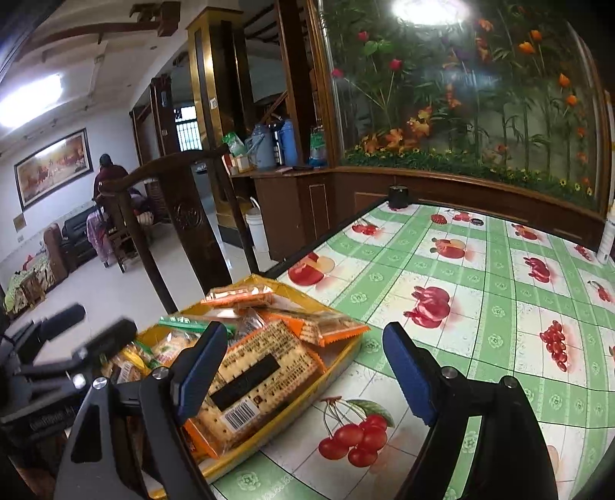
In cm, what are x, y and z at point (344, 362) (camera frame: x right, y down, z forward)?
(3.7, 9.4, 20.2)

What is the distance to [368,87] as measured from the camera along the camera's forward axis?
106.6 cm

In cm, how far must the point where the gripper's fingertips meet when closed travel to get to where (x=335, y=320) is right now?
7.8

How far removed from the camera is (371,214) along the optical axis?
22.49 inches

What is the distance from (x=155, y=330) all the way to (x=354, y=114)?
1.453 m

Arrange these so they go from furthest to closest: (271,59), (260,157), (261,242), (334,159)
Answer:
(271,59) → (261,242) → (260,157) → (334,159)

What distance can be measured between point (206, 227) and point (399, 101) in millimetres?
1171

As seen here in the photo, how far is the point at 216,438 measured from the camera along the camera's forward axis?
0.115m

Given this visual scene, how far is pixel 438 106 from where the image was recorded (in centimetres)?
89.4

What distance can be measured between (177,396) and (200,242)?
0.657 metres

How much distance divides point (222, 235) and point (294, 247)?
1.105 m

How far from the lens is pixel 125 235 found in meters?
2.191

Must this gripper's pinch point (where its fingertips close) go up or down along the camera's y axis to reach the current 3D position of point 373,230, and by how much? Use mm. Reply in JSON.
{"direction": "up", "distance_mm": 100}

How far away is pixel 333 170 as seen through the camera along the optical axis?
1.393m

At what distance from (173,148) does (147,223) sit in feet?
4.241

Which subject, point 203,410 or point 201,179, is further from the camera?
point 201,179

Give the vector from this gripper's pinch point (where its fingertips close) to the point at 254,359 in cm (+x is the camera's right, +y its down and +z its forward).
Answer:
(-3.8, 3.7, 3.1)

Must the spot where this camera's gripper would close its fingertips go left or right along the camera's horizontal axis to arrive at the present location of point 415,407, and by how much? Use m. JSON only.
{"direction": "right", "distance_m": 0.041}

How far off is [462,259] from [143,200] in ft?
10.396

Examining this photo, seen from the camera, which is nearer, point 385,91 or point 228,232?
point 385,91

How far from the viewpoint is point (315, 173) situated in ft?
4.652

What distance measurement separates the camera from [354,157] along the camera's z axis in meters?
1.345

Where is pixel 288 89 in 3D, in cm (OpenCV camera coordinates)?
(-11.1, -112.1, 126.9)

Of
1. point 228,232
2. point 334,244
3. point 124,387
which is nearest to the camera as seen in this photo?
point 124,387

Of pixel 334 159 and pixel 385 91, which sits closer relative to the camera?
pixel 385 91

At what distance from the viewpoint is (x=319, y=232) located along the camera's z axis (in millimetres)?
1621

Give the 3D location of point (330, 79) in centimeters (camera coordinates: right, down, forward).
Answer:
(15.8, -111.9, 115.0)
